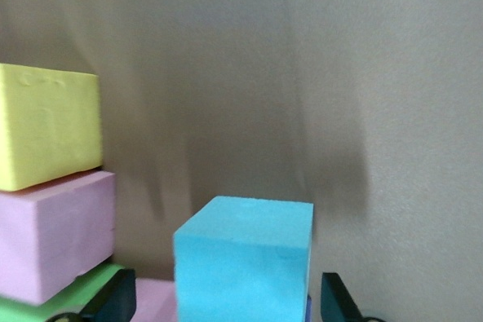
Quick one: is the gripper right or left of the green block @ (24, 316) in the frame?
right
Along the horizontal axis, is the pink block @ (49, 231) right of the end effector? True or false?
false
Tell me whether the pink block @ (49, 231) needs to go down or up in the image to reach the green block @ (24, 316).
down
